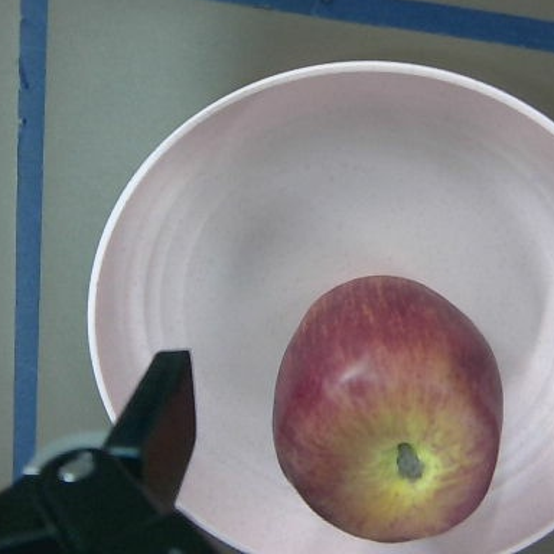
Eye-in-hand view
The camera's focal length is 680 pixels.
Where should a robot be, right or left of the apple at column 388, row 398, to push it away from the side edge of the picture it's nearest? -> right
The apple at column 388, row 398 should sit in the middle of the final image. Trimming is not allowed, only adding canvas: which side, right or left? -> right
